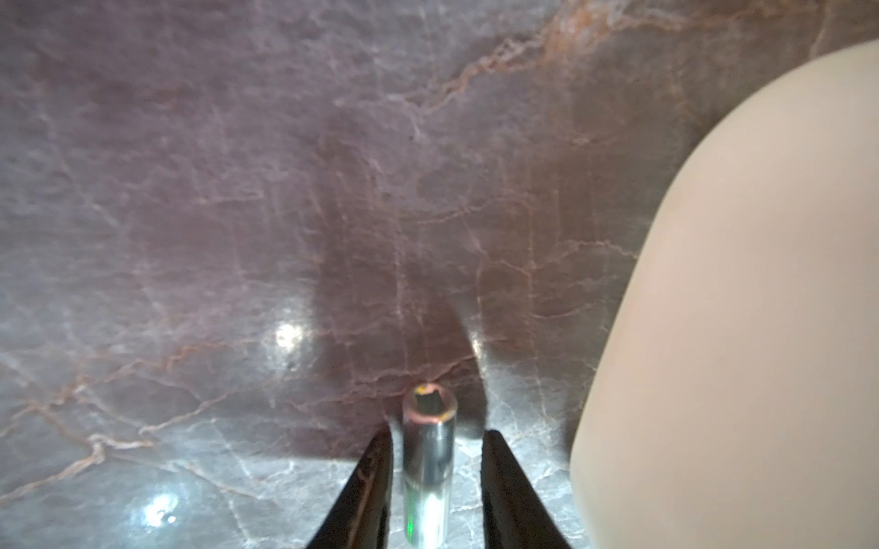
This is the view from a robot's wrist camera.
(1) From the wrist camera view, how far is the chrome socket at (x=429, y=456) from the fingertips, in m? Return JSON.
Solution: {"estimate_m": 0.005}
